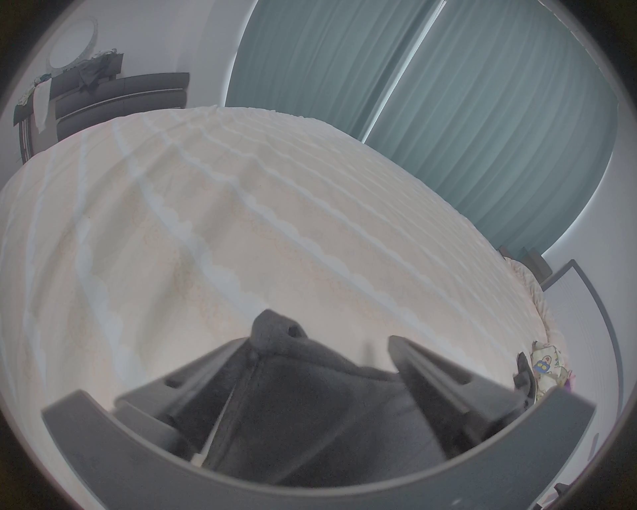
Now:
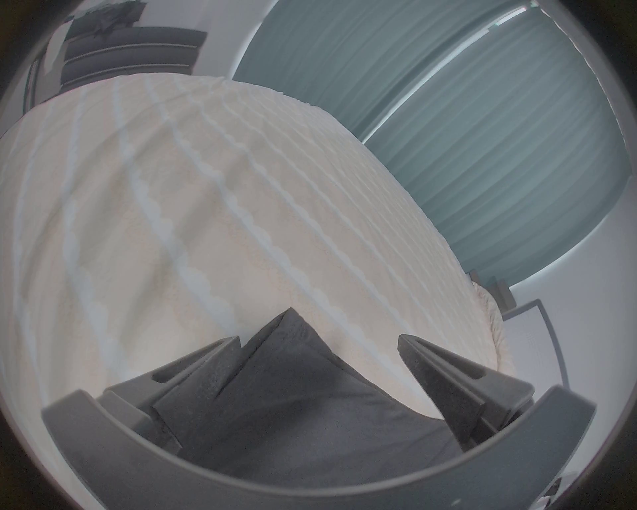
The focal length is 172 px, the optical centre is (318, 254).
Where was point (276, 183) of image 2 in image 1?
[291, 182]
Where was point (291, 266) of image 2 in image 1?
[324, 254]
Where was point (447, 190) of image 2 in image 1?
[456, 168]
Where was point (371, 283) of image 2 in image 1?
[410, 264]
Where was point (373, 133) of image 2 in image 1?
[370, 129]
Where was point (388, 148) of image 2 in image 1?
[389, 140]
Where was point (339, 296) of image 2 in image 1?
[381, 280]
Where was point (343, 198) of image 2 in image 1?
[359, 188]
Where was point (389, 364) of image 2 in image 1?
[449, 347]
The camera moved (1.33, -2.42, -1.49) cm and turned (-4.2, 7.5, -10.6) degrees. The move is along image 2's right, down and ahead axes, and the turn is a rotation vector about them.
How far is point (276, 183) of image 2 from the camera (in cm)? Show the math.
Same point in image 1: (291, 182)
Lens distortion: small
Without the rotation = (291, 182) rotated by (4.2, -7.5, 10.6) degrees = (282, 159)
Parallax in y = 159 - 183 = -24 px
Pixels from centre = 159 - 254 = -95 px
Depth = (focal length * move down - pixels from centre * move ahead) / parallax = (172 * (-2.42) - (-95) * (-1.49)) / (-24) = (-416.24 - 141.55) / (-24) = -557.79 / (-24) = 23.2 cm
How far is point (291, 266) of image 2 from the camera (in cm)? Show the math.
Same point in image 1: (324, 254)
Lens distortion: small
Without the rotation = (324, 254) rotated by (4.2, -7.5, 10.6) degrees = (303, 240)
Parallax in y = 240 - 266 = -26 px
Pixels from centre = 240 - 254 = -14 px
Depth = (focal length * move down - pixels from centre * move ahead) / parallax = (172 * (-2.42) - (-14) * (-1.49)) / (-26) = (-416.24 - 20.86) / (-26) = -437.1 / (-26) = 16.8 cm
